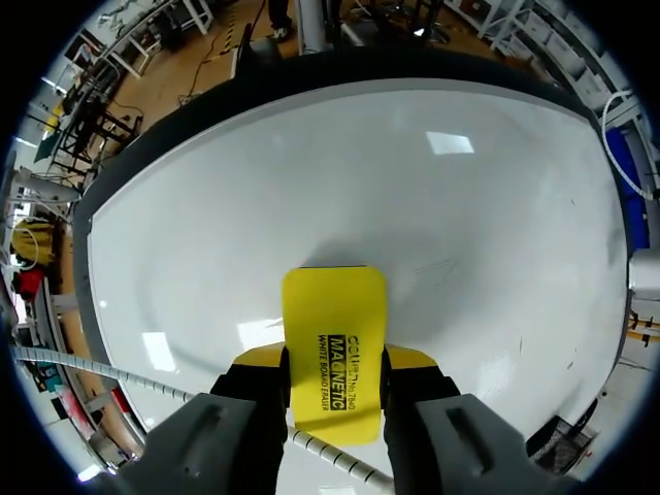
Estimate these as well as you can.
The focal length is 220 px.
**Question:** What's the camera depth reading for the spot at (479, 275), in mm? Leave out the unit.
**Answer:** 125

**Question:** Need depth of the spot at (418, 105) from the camera. In mm, please. Leave out the unit.
**Answer:** 131

**Question:** What distance separates the white board located at (464, 205) from the camera, in mm? Leave out the unit.
**Answer:** 127

